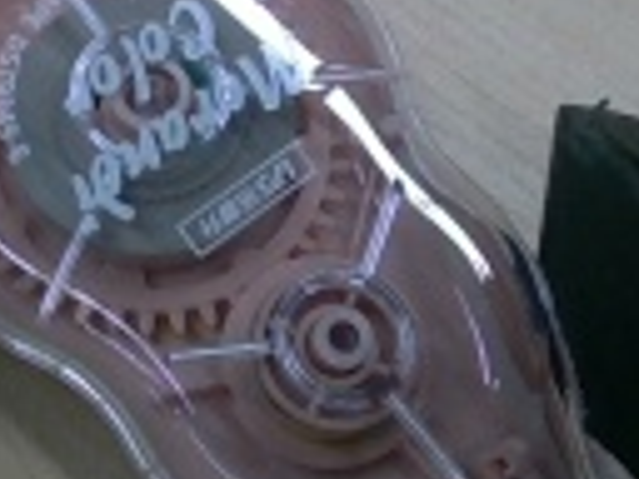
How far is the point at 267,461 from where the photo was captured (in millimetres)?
102

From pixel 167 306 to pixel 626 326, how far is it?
4.0cm

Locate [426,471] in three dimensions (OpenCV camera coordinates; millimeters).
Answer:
(8, 19, 95)

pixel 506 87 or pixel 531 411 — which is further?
pixel 506 87

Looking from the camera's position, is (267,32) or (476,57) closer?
(267,32)

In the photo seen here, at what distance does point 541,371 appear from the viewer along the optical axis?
9.2 cm

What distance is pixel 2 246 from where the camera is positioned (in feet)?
0.30

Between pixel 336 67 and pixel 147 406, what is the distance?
0.04 metres

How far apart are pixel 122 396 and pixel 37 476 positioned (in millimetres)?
14

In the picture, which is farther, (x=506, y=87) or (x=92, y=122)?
(x=506, y=87)

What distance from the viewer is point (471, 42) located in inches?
5.00

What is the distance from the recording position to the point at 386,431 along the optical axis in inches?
3.74

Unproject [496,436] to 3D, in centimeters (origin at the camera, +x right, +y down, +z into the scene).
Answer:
(1.3, 1.5, 8.9)

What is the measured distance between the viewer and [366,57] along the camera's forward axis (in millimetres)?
95

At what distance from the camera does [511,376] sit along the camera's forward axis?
0.296 feet

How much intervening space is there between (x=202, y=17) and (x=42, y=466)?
0.05 meters

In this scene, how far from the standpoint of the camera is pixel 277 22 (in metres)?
0.09
